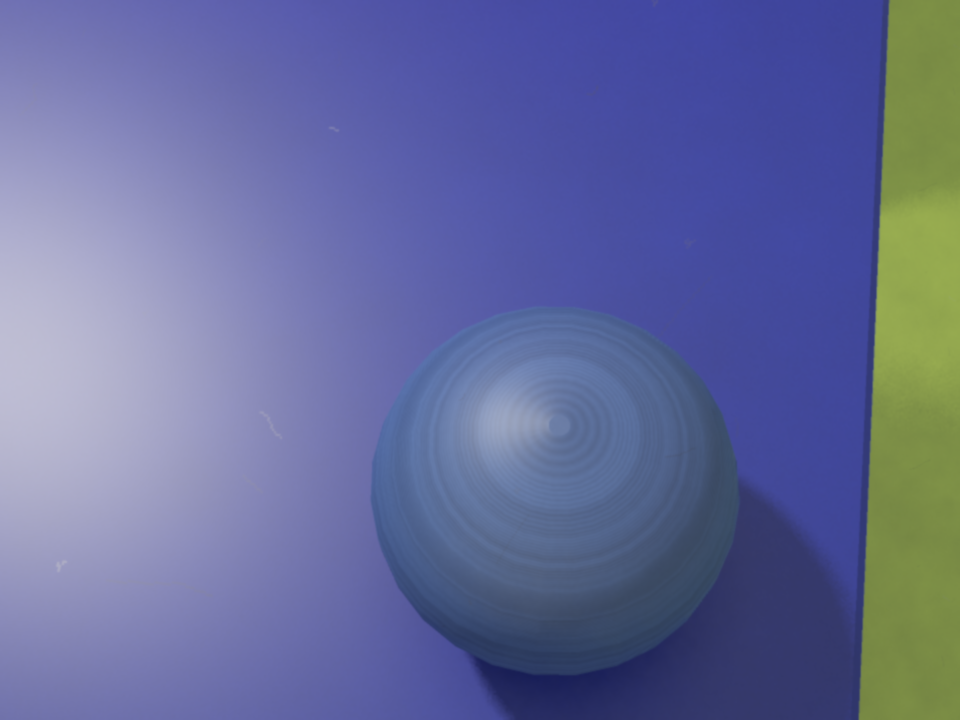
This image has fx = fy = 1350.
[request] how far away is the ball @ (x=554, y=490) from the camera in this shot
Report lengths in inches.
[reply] approx. 8.4 in
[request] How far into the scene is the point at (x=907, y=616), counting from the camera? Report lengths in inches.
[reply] approx. 40.3 in
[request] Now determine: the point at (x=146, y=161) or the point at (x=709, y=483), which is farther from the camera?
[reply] the point at (x=146, y=161)
